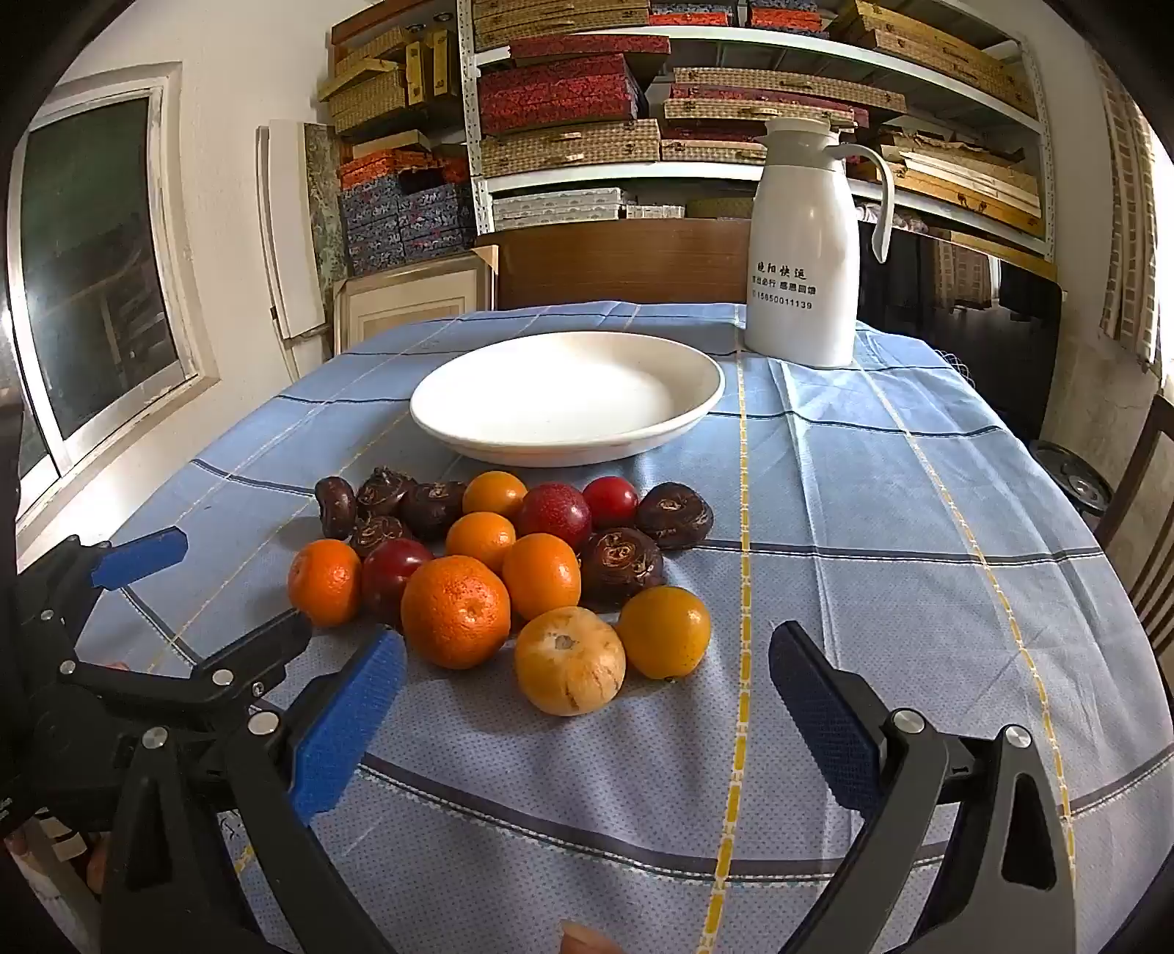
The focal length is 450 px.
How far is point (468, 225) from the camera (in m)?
1.254
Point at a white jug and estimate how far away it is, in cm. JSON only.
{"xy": [805, 253], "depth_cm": 39.2}
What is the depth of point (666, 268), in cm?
115.2
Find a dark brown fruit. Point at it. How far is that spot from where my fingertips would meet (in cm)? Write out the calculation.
Where the fingertips would meet: pixel (594, 624), depth ≈ 12.9 cm
Dark brown fruit: pixel (674, 514), depth ≈ 23.0 cm
Ahead = object depth - fingertip depth = 23.0 - 12.9 = 10.1 cm
Right of the fingertips ≈ 4.2 cm
Down from the fingertips ≈ -2.9 cm
Straight-line distance = sqrt(ahead^2 + right^2 + down^2) = sqrt(10.1^2 + 4.2^2 + (-2.9)^2) = 11.3 cm
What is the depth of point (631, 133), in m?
0.942
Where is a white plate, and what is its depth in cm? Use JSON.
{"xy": [564, 398], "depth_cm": 38.8}
